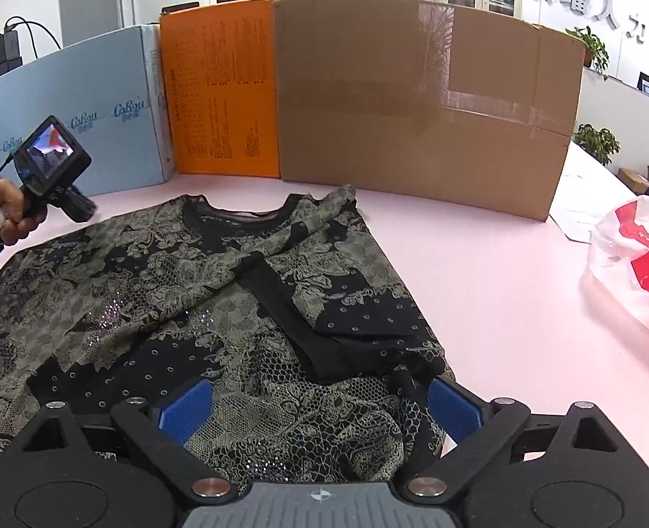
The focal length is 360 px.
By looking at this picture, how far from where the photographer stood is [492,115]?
0.410 meters

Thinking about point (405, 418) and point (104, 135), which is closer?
point (405, 418)

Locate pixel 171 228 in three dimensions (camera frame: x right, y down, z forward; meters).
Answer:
(-0.200, -0.049, 0.452)

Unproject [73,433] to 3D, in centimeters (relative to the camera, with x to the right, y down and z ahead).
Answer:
(-5.9, 3.8, 6.4)

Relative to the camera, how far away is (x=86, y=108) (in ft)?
1.579

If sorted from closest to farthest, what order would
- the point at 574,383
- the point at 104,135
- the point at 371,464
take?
1. the point at 371,464
2. the point at 574,383
3. the point at 104,135

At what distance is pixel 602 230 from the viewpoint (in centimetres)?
43.9

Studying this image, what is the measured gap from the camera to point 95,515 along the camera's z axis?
40mm

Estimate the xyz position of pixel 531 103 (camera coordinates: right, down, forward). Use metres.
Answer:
(0.261, -0.209, 0.381)

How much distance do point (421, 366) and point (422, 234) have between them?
0.718 ft

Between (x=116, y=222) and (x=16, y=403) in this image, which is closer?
(x=16, y=403)

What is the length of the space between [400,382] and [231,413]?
123 mm

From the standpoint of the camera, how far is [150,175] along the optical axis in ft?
1.853

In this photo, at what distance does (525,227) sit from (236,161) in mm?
456

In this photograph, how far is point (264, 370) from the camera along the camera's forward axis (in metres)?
0.256

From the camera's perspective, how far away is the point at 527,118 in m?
0.395

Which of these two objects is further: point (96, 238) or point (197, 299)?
point (96, 238)

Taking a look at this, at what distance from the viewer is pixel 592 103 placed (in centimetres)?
202.9

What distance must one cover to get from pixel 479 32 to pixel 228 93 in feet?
1.223

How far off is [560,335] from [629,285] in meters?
0.116

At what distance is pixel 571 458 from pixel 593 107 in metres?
3.077

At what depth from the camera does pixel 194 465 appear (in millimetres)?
60

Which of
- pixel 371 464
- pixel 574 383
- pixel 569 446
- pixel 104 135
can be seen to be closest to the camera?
pixel 569 446
